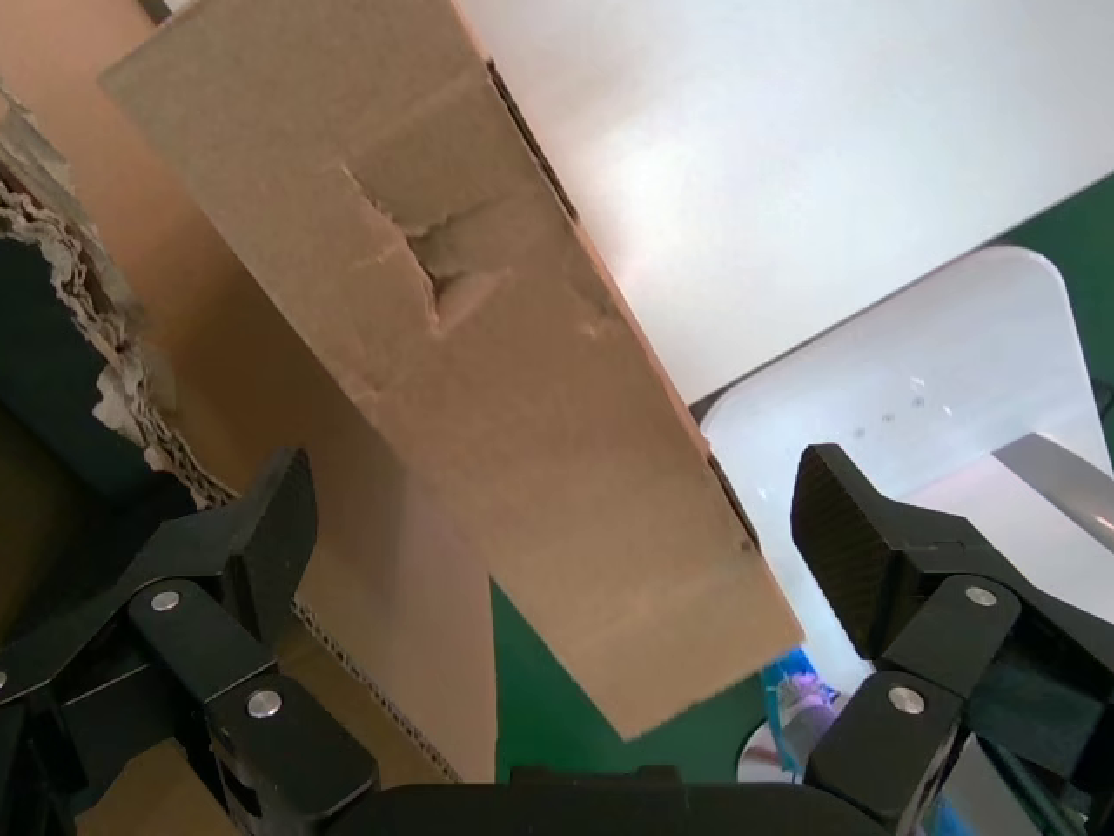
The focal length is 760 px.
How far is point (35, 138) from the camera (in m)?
0.155
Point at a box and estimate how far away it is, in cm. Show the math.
Position in the image: (486, 263)
Edge pixels: (371, 422), (593, 248)
Size in the image = √((593 - 371)² + (422 - 248)²) = 282 px
Physical size ≈ 4.8 cm
Distance from the camera = focal length × physical size / size in the image = 760 × 4.8 / 282 = 12.9 cm
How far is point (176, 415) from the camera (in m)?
0.182
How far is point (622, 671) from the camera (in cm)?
16.5
